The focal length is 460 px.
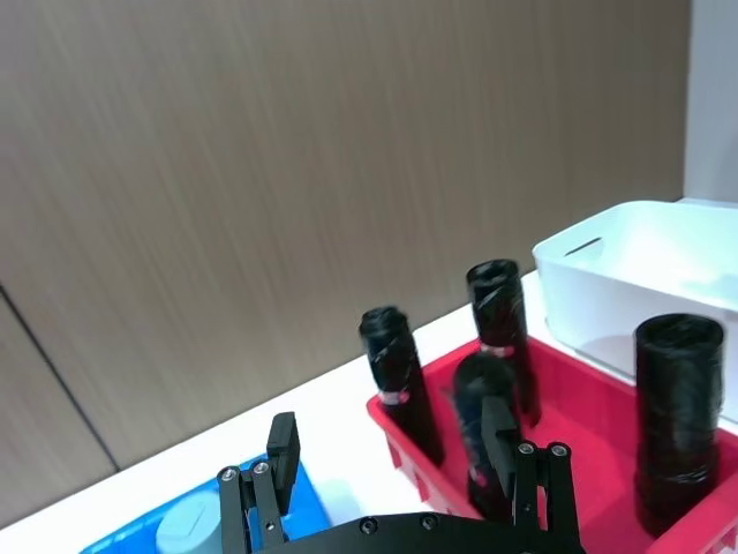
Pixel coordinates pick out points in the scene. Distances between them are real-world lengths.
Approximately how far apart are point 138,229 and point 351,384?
30.1cm

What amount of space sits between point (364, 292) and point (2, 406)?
40.3cm

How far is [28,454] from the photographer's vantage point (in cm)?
46.8

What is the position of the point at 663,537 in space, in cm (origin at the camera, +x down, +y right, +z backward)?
(14.8, 16.3, -25.1)

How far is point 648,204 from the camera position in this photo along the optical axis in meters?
0.56

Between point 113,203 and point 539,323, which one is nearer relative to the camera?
point 113,203

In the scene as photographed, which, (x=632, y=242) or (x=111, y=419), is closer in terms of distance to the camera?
(x=111, y=419)

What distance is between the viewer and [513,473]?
153 millimetres

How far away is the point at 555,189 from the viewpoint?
69.6cm

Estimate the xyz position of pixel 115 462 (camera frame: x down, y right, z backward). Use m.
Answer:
(0.216, -0.290, -0.510)

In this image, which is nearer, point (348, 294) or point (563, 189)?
point (348, 294)

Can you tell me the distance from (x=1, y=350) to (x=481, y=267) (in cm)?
46.1

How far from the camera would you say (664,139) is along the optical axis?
30.33 inches

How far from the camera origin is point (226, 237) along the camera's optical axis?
1.652ft

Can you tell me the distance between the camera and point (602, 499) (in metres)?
0.35

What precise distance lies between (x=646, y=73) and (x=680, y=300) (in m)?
0.51

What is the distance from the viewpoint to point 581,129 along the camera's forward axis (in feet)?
2.25

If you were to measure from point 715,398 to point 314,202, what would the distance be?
415 mm

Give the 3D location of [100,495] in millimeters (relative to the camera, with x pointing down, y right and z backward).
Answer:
(242, -292, -486)

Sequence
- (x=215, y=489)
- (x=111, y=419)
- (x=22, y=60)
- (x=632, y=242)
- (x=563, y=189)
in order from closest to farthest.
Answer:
(x=215, y=489) → (x=22, y=60) → (x=111, y=419) → (x=632, y=242) → (x=563, y=189)

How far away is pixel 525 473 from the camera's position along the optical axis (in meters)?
0.15

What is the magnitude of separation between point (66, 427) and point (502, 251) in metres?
0.59

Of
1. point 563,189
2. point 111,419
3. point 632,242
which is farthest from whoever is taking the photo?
point 563,189
